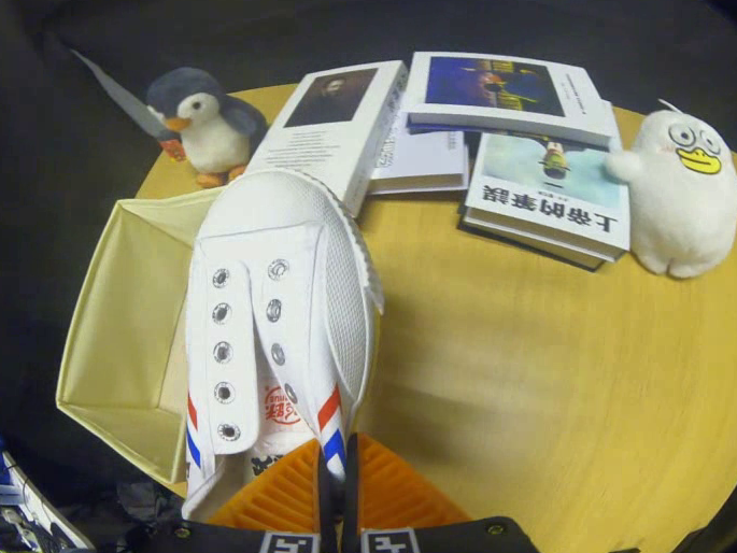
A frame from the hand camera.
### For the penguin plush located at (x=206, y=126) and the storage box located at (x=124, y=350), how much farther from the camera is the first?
61 mm

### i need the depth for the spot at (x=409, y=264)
391 mm

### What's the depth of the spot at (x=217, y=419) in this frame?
114 mm

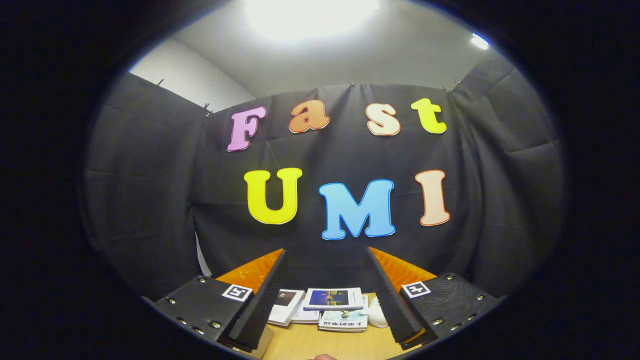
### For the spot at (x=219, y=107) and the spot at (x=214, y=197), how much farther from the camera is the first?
494 mm

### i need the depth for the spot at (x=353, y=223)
746 mm

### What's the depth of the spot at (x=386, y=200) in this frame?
730 mm

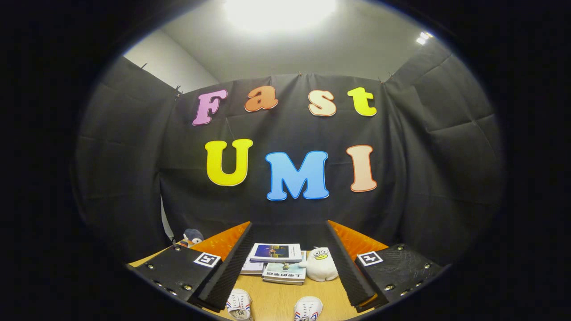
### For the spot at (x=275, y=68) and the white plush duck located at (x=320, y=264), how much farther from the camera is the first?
1358 mm

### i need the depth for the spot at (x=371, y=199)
747 mm

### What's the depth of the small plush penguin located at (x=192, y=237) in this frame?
479 mm

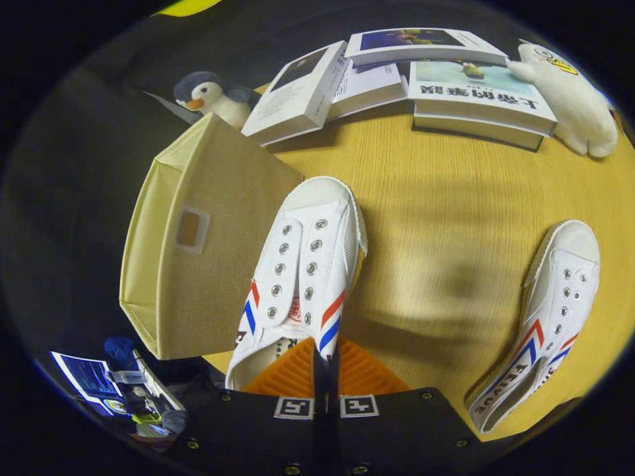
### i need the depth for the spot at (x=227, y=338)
210 mm

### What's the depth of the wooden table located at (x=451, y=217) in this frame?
208 mm

